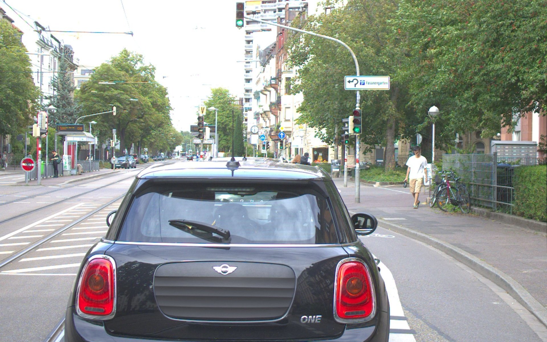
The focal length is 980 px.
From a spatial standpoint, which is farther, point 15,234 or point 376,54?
point 376,54

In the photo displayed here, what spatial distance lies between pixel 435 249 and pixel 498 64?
3882mm

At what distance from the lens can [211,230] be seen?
537 cm

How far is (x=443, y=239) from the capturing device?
1683 centimetres

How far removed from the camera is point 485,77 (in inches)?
703

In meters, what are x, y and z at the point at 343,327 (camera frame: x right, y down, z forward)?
(0.33, 0.74, 4.56)

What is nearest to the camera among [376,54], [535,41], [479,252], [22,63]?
[479,252]

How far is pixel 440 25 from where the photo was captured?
1945 cm

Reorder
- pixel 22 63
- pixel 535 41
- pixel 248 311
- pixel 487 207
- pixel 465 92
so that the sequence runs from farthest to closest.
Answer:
pixel 22 63 > pixel 487 207 > pixel 465 92 > pixel 535 41 > pixel 248 311

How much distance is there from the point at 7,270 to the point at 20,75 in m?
68.5

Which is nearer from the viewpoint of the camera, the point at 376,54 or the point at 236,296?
the point at 236,296

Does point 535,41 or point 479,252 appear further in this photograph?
point 535,41

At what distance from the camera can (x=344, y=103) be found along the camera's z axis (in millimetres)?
52468

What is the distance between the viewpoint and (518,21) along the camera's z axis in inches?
691

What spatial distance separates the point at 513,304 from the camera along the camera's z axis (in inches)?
403

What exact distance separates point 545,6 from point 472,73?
2.86 metres

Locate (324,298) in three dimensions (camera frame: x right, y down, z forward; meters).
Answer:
(0.25, 0.61, 4.60)

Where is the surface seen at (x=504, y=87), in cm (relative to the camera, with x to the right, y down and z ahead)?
(430, -146, 1804)

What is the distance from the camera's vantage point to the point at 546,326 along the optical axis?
903 centimetres

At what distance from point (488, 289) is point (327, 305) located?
6.98 meters

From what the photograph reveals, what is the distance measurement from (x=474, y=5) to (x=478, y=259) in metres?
7.99

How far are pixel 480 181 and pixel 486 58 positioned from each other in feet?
23.3

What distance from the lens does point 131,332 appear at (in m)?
4.72
